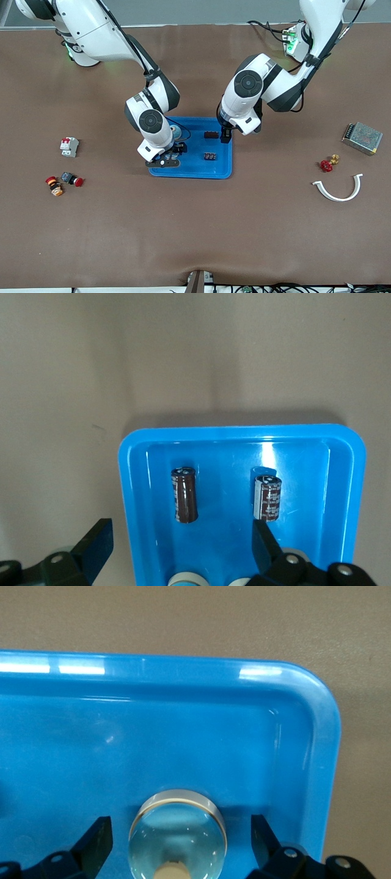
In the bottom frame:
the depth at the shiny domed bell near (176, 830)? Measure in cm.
13
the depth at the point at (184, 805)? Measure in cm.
14
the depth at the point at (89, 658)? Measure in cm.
11
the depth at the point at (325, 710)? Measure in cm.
12
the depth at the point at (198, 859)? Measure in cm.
13
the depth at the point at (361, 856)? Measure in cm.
17
